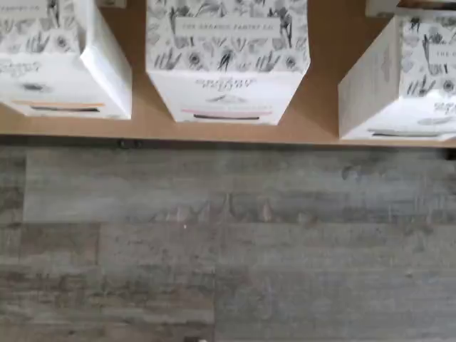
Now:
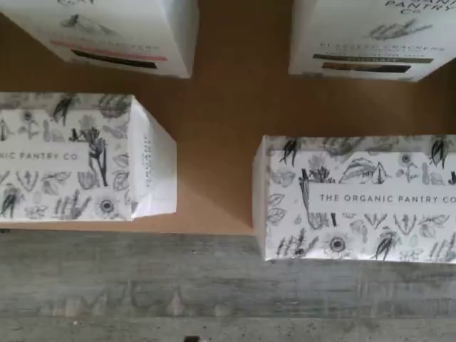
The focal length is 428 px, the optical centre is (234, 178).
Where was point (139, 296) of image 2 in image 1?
[236, 206]
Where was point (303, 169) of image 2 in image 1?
[424, 34]
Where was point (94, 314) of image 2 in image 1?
[199, 220]
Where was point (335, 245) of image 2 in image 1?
[447, 86]
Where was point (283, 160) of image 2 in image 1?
[411, 29]
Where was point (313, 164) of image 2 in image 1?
[431, 32]
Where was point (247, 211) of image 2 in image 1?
[334, 124]
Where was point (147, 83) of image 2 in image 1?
hidden
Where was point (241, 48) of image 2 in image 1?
out of view
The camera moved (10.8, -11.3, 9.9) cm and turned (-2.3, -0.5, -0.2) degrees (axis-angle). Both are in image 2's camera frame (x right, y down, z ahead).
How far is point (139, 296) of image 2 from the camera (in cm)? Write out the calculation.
In image 1: (236, 206)
Lens distortion: small
With the camera's turn undone = (236, 206) rotated by (2.3, 0.5, 0.2) degrees = (240, 189)
Disparity in y = 189 − 296 = -107 px
Pixels from centre = 189 − 178 = 11 px
Depth = (focal length × move down − pixels from centre × move ahead) / disparity = (428 × (-11.3) − 11 × 9.9) / (-107) = (-4836.4 − 108.9) / (-107) = -4945.3 / (-107) = 46.2 cm
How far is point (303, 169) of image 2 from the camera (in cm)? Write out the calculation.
In image 1: (424, 34)
Lens distortion: small
With the camera's turn undone = (424, 34) rotated by (2.3, 0.5, 0.2) degrees = (432, 15)
Disparity in y = 15 − 169 = -154 px
Pixels from centre = 15 − 178 = -163 px
Depth = (focal length × move down − pixels from centre × move ahead) / disparity = (428 × (-11.3) − (-163) × 9.9) / (-154) = (-4836.4 − (-1613.7)) / (-154) = -3222.7 / (-154) = 20.9 cm
